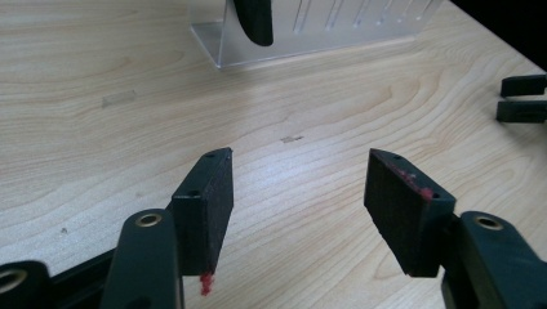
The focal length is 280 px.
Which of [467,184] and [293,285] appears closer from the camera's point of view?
[293,285]

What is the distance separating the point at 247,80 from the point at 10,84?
159 mm

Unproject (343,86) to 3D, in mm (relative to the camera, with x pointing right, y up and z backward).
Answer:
(68, 66, -271)

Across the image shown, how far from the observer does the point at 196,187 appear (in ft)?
0.25

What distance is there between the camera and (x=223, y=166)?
0.09 m

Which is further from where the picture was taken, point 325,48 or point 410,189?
point 325,48

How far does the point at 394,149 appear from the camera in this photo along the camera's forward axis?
0.786 feet

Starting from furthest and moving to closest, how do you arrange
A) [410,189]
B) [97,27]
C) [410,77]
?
[410,77]
[97,27]
[410,189]

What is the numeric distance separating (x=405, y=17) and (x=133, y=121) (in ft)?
1.04

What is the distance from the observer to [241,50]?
0.765 feet

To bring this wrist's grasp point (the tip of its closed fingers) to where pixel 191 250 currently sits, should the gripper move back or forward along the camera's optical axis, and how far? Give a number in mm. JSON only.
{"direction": "back", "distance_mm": 39}

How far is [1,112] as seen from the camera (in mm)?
166

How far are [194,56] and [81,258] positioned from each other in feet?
0.56

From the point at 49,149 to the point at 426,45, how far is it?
421mm

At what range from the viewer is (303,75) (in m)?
0.27

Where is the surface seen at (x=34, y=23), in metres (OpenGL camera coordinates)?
(-0.182, 0.100, -0.211)

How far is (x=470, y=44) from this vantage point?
41.4 cm

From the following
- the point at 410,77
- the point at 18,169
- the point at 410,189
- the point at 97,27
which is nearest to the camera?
the point at 410,189

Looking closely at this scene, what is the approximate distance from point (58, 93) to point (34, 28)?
0.230 ft

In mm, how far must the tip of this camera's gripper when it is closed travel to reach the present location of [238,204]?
72

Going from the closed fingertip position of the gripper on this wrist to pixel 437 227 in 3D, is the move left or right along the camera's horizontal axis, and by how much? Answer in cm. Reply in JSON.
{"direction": "right", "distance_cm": 3.2}

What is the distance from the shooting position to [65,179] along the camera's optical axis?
15.5 cm

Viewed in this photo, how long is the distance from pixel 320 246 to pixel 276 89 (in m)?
0.14

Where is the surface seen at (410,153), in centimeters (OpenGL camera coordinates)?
(11.9, 0.1, -24.3)

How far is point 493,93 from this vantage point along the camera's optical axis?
0.35 meters

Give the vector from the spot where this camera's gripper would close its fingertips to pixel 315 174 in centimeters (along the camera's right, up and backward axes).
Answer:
(2.1, -0.7, -8.9)

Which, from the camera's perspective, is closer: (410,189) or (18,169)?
(410,189)
